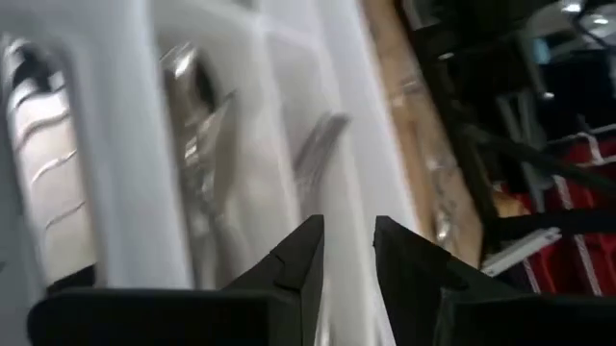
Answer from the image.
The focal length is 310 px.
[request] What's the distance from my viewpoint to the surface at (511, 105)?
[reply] 0.850 m
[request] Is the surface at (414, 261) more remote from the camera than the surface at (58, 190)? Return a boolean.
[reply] false
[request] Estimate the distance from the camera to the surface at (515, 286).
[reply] 0.605 m
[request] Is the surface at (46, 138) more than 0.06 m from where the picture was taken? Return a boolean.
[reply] true
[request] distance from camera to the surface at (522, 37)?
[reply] 0.735 m
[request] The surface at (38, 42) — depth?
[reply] 0.117 m
